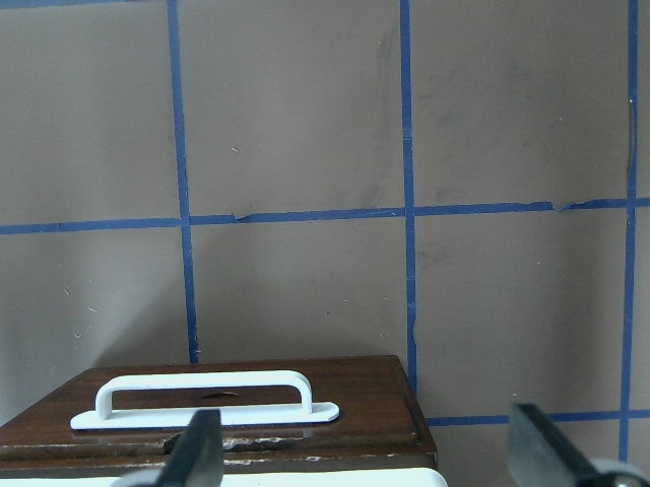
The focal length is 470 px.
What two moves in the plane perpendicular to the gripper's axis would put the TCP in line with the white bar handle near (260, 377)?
6.6 cm to the left and 6.7 cm down
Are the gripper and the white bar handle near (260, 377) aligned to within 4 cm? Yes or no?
No
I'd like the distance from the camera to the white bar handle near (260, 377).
~37.1 cm
